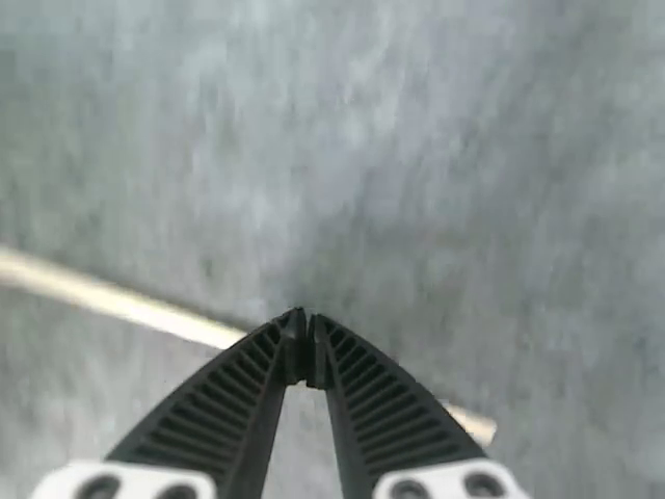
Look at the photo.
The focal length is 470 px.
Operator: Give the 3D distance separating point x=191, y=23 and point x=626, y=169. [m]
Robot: 0.125
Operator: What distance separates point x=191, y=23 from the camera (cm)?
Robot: 13.1
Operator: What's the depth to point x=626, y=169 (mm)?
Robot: 128
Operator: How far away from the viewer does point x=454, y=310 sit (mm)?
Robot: 135
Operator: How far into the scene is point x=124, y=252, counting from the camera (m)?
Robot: 0.140
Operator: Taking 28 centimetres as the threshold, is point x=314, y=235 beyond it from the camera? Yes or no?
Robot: no
